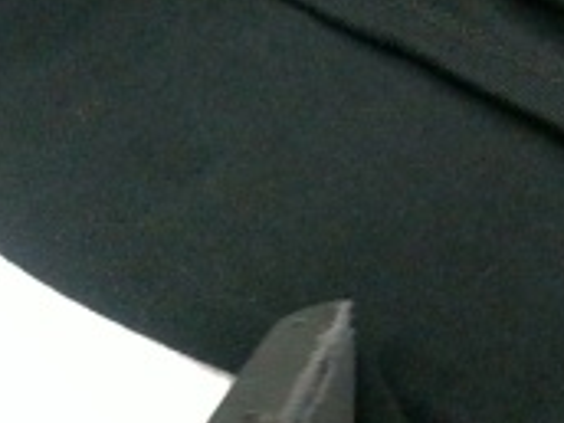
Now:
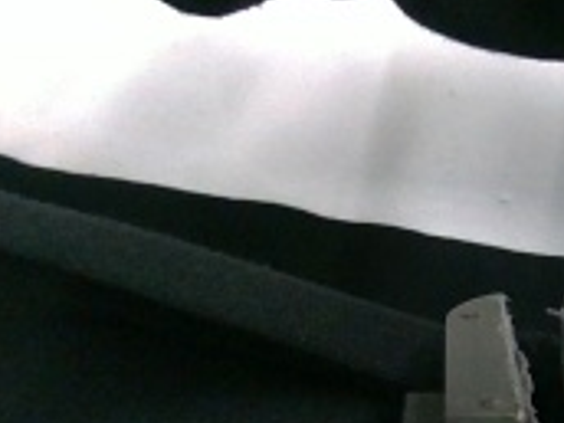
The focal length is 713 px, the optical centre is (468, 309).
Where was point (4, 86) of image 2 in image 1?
out of view
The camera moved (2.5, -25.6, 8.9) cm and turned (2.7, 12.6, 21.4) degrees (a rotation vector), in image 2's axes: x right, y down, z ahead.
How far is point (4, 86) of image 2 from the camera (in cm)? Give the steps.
In image 1: out of view, so can't triangulate
Depth: about 22.0 cm
